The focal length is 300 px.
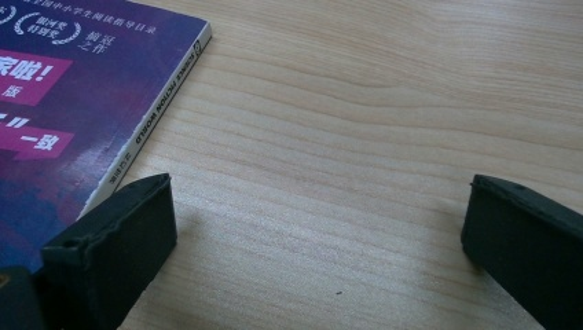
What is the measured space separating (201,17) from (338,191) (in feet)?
0.356

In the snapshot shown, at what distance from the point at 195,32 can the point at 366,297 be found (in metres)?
0.121

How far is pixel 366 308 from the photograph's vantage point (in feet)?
0.283

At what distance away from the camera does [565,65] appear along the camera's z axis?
0.127 meters

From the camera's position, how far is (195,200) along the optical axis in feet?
0.333

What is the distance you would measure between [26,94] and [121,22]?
0.154ft

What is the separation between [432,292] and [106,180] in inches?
4.24

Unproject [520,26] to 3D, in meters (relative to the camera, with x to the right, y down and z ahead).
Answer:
(0.107, -0.065, 0.138)

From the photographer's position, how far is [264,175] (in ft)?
0.346

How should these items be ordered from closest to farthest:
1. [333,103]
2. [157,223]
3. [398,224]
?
[157,223] → [398,224] → [333,103]

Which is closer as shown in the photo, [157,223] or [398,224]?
[157,223]

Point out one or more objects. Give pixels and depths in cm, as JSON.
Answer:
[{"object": "magazine", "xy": [61, 109], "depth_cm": 10.8}]

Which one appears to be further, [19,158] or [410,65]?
[410,65]

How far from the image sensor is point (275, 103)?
0.392 ft

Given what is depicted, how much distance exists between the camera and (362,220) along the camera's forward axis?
0.098 m

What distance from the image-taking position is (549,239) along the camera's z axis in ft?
0.204

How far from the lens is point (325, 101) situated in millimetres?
120

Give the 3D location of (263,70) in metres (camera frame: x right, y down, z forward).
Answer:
(-0.011, -0.041, 0.127)
